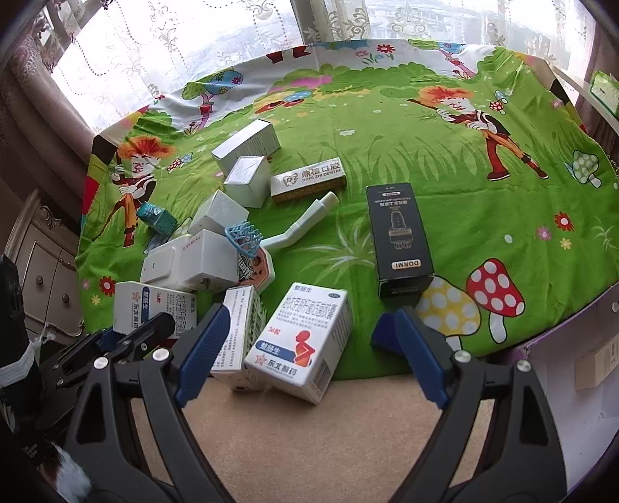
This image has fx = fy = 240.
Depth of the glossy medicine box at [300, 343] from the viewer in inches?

Roughly 4.9 inches.

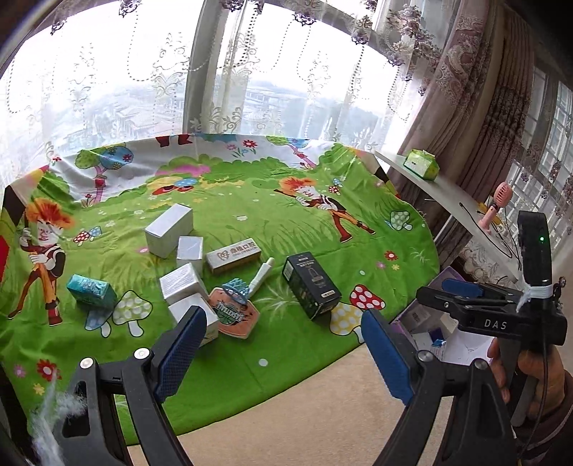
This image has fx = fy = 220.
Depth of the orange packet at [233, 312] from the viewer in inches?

Roughly 9.6 inches.

